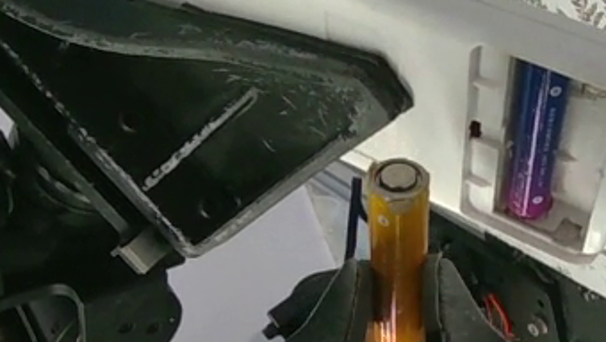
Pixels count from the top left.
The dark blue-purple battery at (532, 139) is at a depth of 14.6cm.
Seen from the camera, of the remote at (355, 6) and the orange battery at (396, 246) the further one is the remote.
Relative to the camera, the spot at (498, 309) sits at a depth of 53.0cm.
